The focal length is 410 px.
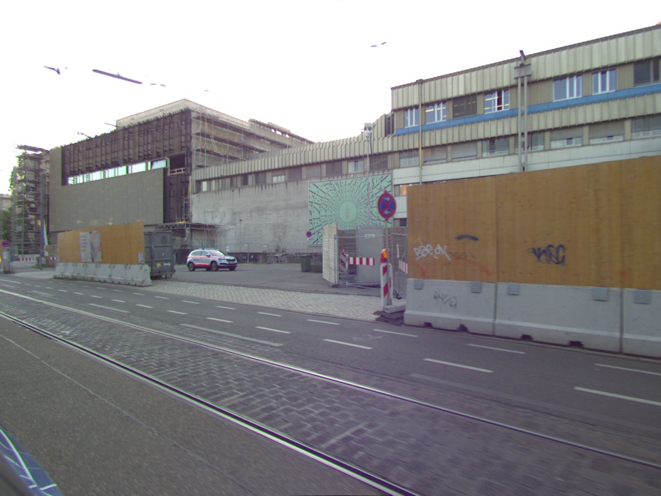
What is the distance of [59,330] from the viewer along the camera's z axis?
8.34 meters

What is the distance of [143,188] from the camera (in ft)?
189

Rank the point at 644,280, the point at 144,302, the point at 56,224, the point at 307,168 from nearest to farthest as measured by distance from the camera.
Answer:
the point at 644,280
the point at 144,302
the point at 307,168
the point at 56,224

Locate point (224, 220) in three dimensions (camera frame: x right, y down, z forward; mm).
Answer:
(-12590, -3198, 49300)

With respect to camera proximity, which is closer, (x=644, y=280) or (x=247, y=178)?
(x=644, y=280)

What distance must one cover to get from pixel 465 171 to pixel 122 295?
27039 mm

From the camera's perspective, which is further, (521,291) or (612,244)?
(521,291)

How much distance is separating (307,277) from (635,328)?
55.2ft

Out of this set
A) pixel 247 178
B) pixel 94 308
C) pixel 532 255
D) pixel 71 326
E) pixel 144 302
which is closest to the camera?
pixel 532 255

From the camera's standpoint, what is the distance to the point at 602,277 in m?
6.65

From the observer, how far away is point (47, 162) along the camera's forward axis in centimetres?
7505

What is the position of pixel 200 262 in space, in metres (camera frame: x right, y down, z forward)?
(-9.47, 1.00, 30.38)

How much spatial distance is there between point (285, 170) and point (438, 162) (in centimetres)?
1703

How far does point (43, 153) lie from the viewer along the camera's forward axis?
240 feet

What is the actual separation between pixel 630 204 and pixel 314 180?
37128 millimetres

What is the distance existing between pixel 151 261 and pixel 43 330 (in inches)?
599

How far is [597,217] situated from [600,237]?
1.05 feet

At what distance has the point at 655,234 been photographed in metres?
6.15

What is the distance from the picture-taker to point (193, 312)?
11231 millimetres

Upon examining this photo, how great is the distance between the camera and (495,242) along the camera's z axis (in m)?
7.81

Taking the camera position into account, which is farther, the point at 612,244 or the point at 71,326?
the point at 71,326

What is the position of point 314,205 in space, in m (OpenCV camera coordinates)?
(-1.60, -4.22, 41.94)

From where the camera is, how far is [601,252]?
21.8 ft
